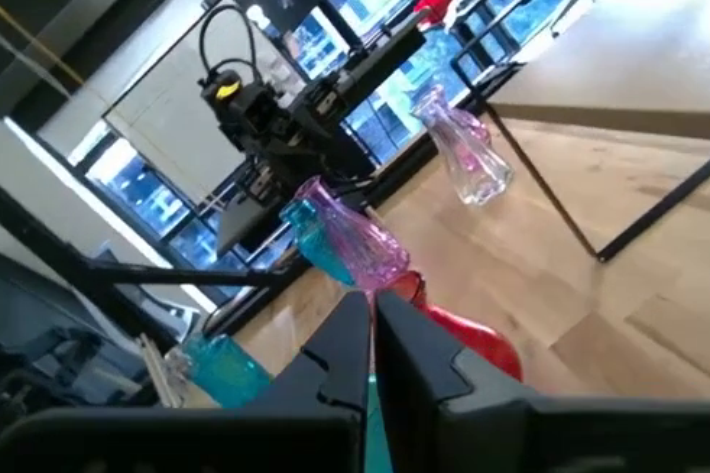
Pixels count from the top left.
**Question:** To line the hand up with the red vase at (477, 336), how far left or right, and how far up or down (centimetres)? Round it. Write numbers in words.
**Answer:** Nine centimetres to the right, eleven centimetres down

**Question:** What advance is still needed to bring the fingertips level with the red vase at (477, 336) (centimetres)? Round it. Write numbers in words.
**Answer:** Sixteen centimetres

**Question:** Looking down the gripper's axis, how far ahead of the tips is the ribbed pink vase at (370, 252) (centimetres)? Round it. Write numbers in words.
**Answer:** Thirty-nine centimetres

